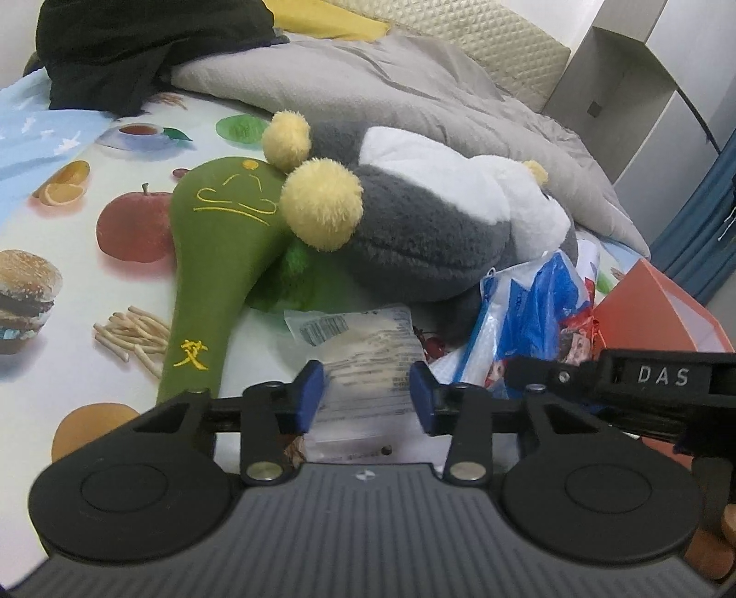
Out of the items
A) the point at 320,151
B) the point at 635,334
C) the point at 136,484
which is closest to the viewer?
the point at 136,484

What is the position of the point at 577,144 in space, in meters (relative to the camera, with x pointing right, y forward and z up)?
(0.813, 1.066, 0.556)

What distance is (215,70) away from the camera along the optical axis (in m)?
0.382

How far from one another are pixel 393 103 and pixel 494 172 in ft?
0.750

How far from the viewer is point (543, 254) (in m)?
0.267

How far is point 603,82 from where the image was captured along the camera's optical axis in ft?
4.677

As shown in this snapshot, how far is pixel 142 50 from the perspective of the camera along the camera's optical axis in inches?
12.22

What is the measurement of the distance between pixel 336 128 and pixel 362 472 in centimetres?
24.8

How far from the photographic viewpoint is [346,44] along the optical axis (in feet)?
2.773

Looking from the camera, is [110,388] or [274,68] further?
[274,68]

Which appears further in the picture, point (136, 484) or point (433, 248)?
point (433, 248)

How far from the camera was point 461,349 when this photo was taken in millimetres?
247

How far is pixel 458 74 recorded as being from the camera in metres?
0.824

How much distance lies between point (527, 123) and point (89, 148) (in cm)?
91.7

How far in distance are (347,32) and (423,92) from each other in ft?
2.989

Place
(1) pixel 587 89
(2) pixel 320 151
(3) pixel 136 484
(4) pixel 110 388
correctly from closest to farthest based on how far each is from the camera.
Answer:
1. (3) pixel 136 484
2. (4) pixel 110 388
3. (2) pixel 320 151
4. (1) pixel 587 89

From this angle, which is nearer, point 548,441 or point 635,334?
point 548,441

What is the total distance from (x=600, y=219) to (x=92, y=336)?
0.810 m

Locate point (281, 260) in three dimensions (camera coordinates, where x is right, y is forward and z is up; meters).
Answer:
(-0.065, 0.258, 0.021)

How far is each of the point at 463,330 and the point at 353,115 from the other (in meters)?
0.323

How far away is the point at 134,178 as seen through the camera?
0.253 m

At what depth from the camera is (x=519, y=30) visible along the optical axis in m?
1.284

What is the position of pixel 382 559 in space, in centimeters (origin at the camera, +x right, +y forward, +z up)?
(0.2, 3.9, -4.0)
